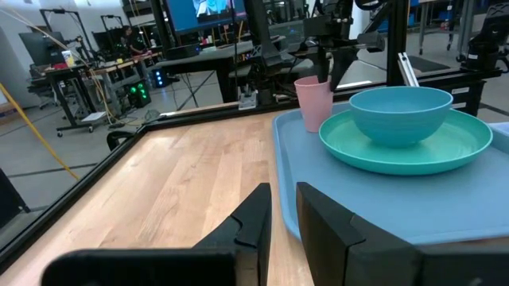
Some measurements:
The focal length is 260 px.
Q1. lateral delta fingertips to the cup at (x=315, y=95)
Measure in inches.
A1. Right: 4.2 in

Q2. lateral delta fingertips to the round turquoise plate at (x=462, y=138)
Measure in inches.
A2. Right: 12.3 in

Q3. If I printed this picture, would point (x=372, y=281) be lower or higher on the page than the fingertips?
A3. Lower

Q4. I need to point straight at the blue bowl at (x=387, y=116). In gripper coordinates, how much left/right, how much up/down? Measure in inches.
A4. Right: 7.0 in, then down: 1.2 in

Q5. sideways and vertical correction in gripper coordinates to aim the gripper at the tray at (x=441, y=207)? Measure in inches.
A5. Right: 8.2 in, then down: 4.6 in

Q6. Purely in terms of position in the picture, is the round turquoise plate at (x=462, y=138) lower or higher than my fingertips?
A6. Higher

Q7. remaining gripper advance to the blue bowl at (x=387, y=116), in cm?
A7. ~26.5 cm

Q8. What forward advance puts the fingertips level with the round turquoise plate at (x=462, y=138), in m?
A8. ~0.285 m

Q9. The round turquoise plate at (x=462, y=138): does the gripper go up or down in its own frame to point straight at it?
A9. Down

